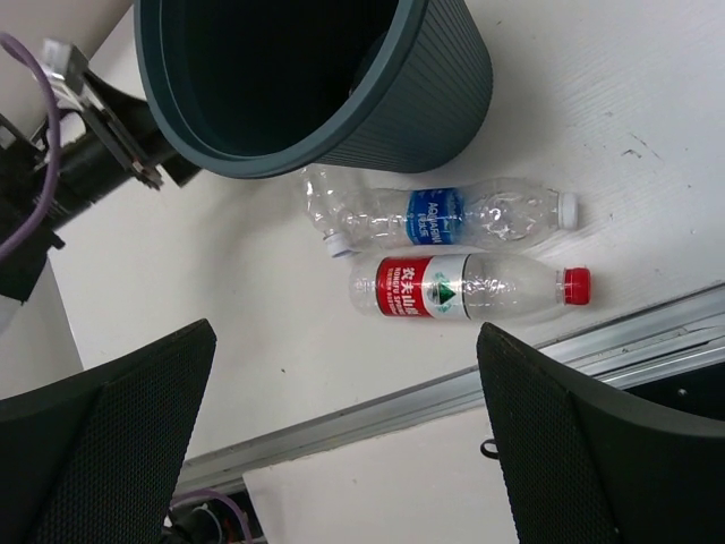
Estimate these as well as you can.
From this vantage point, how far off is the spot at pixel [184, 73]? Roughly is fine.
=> 331 millimetres
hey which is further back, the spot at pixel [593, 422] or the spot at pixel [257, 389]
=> The spot at pixel [257, 389]
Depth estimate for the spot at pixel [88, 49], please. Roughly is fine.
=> 756 millimetres
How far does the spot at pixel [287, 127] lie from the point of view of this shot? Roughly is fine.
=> 391 millimetres
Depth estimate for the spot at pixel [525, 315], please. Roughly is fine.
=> 433 millimetres
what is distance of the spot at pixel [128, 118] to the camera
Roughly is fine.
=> 411 millimetres
